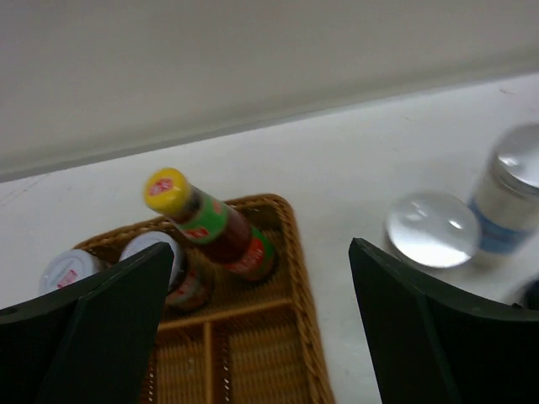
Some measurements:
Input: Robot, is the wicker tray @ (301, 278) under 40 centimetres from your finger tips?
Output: yes
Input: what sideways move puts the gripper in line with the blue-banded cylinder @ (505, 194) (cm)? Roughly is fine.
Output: right: 18 centimetres
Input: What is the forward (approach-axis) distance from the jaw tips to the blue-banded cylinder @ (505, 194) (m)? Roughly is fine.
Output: approximately 0.08 metres
